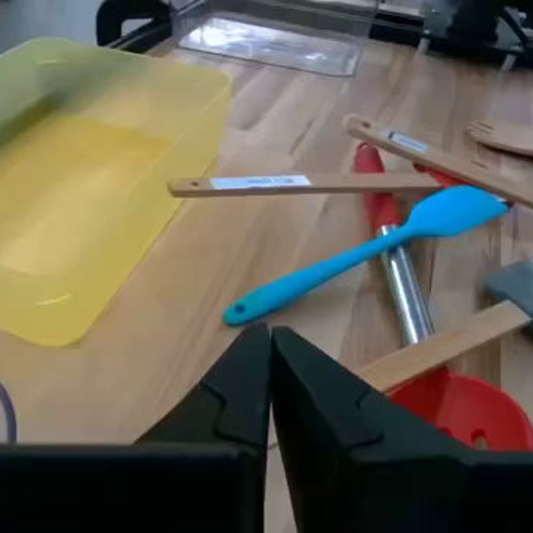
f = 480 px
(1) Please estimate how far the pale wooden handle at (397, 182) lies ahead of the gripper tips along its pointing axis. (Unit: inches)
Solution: about 11 in
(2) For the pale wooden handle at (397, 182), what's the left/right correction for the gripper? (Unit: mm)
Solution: right by 120 mm
